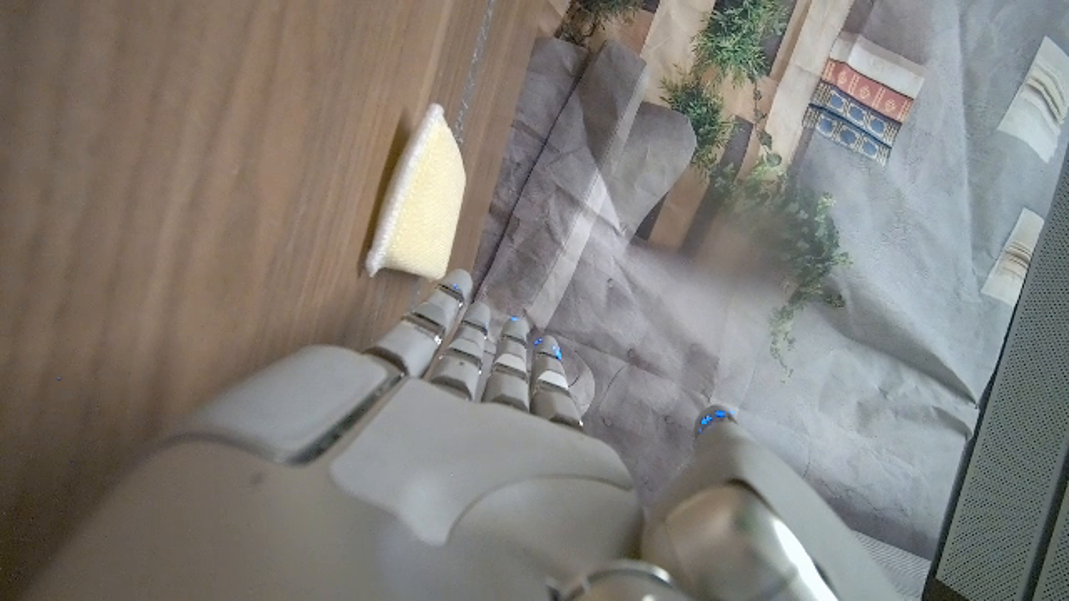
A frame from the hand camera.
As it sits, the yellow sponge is two centimetres tall.
